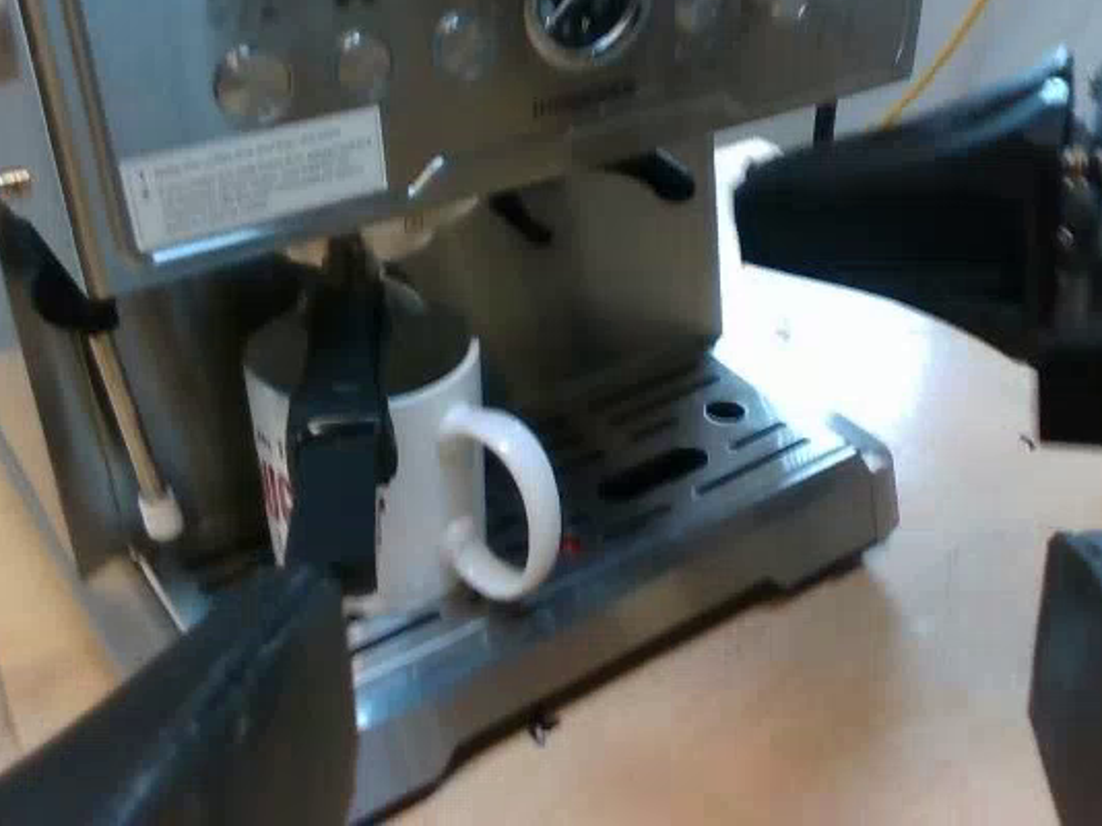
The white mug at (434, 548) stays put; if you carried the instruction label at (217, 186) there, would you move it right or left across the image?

right

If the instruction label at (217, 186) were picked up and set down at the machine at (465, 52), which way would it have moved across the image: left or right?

right

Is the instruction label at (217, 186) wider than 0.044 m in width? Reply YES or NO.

NO

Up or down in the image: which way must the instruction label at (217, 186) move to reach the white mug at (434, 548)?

down

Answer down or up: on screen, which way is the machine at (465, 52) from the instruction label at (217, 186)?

up

